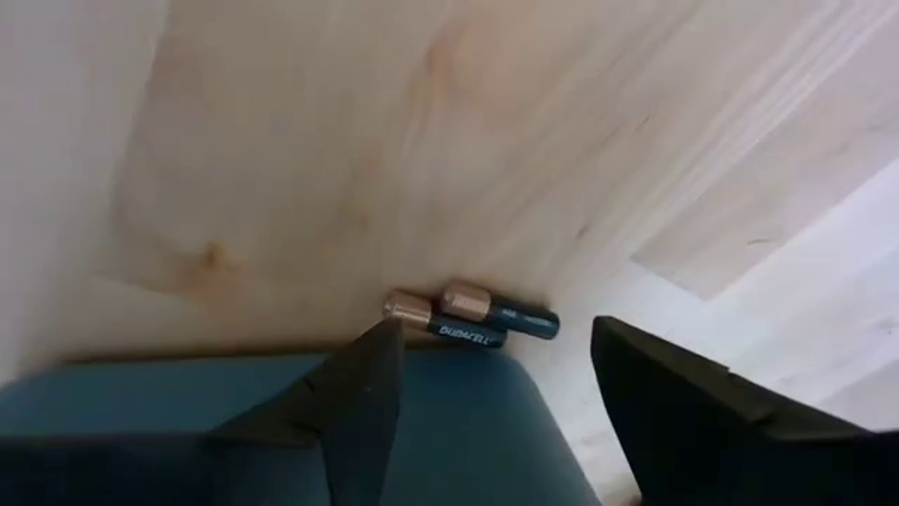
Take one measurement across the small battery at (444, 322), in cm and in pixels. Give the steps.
Physical size ~ 4.4 cm
Opposite edges: (385, 301), (504, 343)
Size in the image = sqrt((504 - 385)**2 + (343 - 301)**2) = 126 px
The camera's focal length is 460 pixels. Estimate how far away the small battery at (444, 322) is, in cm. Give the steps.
Depth = focal length * physical size / size in the image = 460 * 4.4 / 126 = 16.1 cm
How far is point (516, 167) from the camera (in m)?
0.121
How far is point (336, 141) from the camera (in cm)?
10.9
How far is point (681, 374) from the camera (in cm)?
7.5
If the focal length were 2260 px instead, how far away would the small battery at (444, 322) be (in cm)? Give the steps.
Depth = focal length * physical size / size in the image = 2260 * 4.4 / 126 = 78.9 cm
